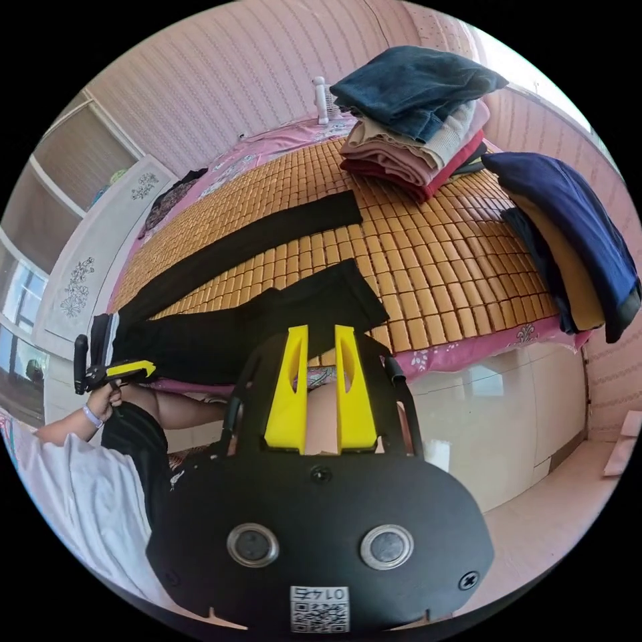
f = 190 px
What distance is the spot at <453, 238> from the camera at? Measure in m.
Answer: 0.215 meters
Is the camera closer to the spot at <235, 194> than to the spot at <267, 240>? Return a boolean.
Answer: false
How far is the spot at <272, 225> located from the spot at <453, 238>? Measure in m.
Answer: 0.314 meters
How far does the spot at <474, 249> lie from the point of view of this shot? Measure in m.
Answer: 0.200 meters
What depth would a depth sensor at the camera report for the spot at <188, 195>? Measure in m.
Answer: 0.713 meters
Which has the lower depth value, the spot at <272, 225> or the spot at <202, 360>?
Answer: the spot at <202, 360>
